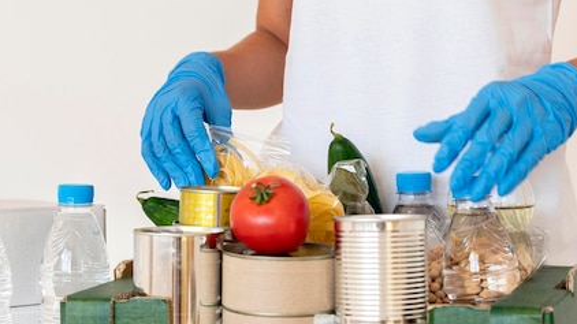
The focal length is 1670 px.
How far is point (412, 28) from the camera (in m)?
1.822
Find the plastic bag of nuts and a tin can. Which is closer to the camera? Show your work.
Plastic bag of nuts: pixel (522, 250), depth ≈ 142.7 cm
Tin can: pixel (382, 286), depth ≈ 129.1 cm
Compare the depths: 129.1 < 142.7
Closer to the camera: tin can
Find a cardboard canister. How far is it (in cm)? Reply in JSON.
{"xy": [276, 294], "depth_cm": 131.5}
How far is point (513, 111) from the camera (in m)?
1.492
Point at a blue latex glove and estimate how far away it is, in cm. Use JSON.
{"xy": [509, 129], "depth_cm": 149.8}
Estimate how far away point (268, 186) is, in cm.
134.0
